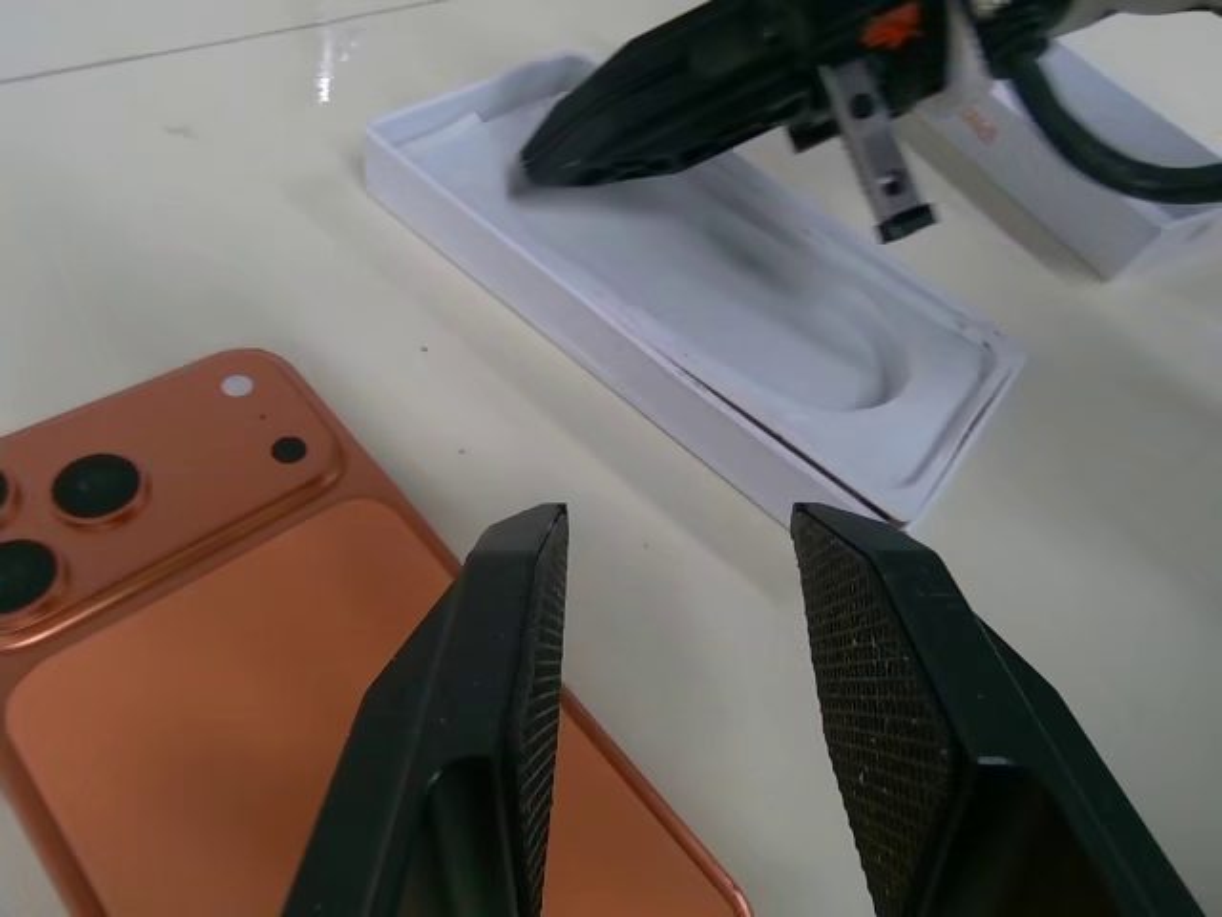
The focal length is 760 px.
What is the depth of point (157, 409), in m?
0.154
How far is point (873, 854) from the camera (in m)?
0.074
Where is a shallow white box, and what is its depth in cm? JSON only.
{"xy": [760, 333], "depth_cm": 22.3}
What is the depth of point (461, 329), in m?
0.201
